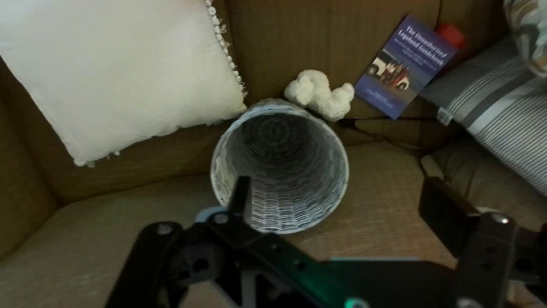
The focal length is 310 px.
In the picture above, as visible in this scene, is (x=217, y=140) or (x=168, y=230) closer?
(x=168, y=230)

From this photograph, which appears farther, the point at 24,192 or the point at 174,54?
the point at 24,192

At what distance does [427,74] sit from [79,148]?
2.958 feet

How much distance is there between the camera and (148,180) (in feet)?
2.852

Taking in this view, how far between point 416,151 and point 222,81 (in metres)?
0.593

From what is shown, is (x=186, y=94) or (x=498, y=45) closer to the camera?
(x=186, y=94)

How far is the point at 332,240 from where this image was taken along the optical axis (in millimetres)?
716

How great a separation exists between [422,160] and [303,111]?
17.76 inches

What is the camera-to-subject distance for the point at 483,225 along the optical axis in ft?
0.366

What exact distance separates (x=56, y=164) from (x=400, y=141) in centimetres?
96.9

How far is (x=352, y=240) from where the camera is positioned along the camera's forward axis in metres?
0.711

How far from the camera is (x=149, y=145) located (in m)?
0.830

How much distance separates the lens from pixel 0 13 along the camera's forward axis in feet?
1.695

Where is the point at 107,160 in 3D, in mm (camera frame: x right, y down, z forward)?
(-445, 14, 833)

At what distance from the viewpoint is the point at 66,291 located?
664 millimetres

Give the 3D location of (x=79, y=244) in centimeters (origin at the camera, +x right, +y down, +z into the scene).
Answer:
(-46.0, 21.1, 73.7)

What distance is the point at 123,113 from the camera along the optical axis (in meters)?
0.654
